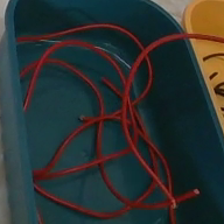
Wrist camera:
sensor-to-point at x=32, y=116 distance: 36.9cm
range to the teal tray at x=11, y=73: 30.1cm
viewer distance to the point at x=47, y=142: 36.6cm
